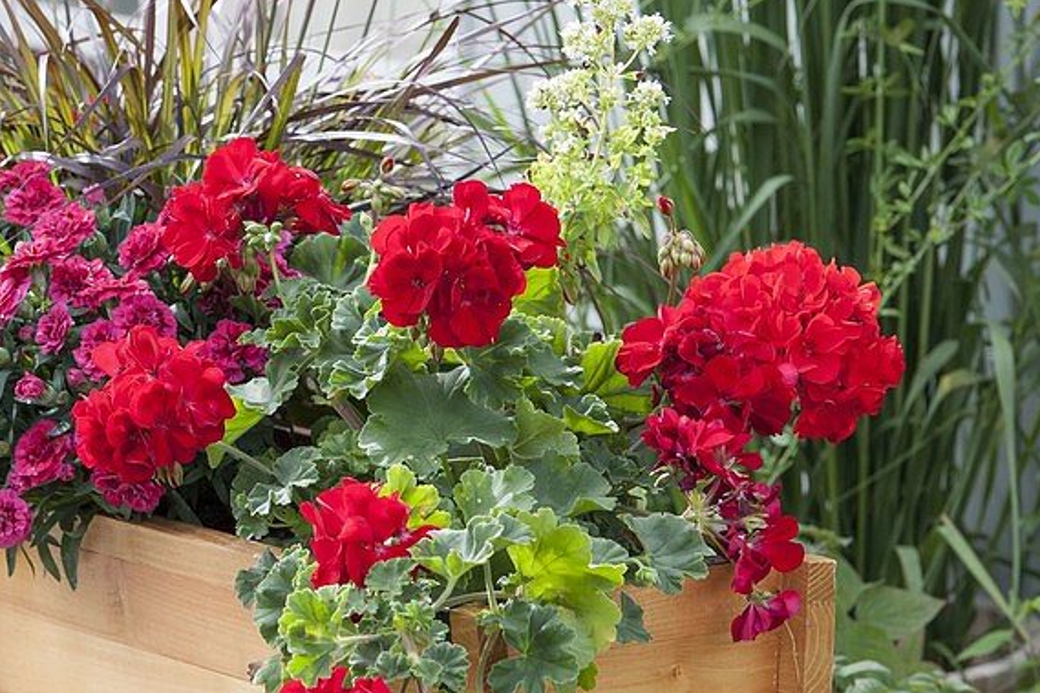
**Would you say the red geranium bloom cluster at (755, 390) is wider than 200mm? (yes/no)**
no

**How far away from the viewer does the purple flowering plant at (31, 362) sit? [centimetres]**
169.9

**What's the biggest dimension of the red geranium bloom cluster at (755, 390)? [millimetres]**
173

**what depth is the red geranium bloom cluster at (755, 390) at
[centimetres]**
158.0

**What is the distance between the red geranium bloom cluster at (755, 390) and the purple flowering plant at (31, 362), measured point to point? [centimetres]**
34.4

